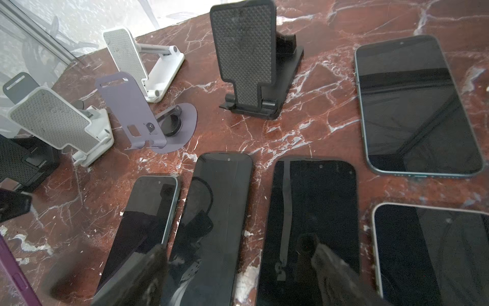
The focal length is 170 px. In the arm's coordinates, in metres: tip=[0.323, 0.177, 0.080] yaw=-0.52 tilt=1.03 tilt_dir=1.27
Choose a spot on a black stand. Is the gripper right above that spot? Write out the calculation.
Black stand: pixel (260, 55)
Going straight down, the gripper lands at: (261, 255)
Error right in the picture ≈ 0.027 m
Error up in the picture ≈ 0.155 m
Picture right, in the arm's axes = (cos(yaw), sin(yaw)) = (cos(-0.52), sin(-0.52)) = (0.868, -0.497)
Picture up, in the arm's axes = (-sin(yaw), cos(yaw)) = (0.497, 0.868)
Move = error right × picture right + error up × picture up = 0.027 × (0.868, -0.497) + 0.155 × (0.497, 0.868) = (0.100, 0.121) m
Target = tip + move = (0.323, 0.177) + (0.100, 0.121) = (0.423, 0.298) m
Distance to move = √(0.100² + 0.121²) = 0.157 m
Lined up (within 0.02 m)? 0.157 ≥ 0.02, so no
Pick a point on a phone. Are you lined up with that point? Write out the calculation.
Phone: pixel (416, 129)
Going straight down, the gripper lands at: (261, 255)
Error right in the picture ≈ 0.145 m
Error up in the picture ≈ 0.087 m
Picture right, in the arm's axes = (cos(yaw), sin(yaw)) = (cos(-0.52), sin(-0.52)) = (0.868, -0.497)
Picture up, in the arm's axes = (-sin(yaw), cos(yaw)) = (0.497, 0.868)
Move = error right × picture right + error up × picture up = 0.145 × (0.868, -0.497) + 0.087 × (0.497, 0.868) = (0.169, 0.003) m
Target = tip + move = (0.323, 0.177) + (0.169, 0.003) = (0.492, 0.180) m
Distance to move = √(0.169² + 0.003²) = 0.169 m
Lined up (within 0.02 m)? 0.169 ≥ 0.02, so no
